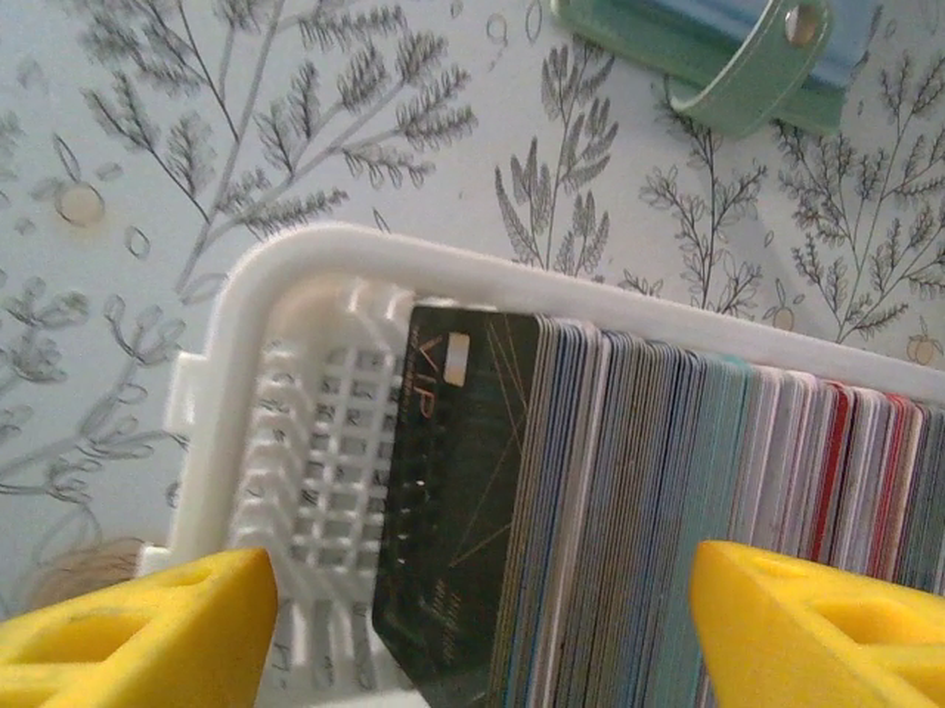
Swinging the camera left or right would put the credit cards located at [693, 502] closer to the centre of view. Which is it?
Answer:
right
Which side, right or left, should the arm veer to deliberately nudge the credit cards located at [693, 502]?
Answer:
right
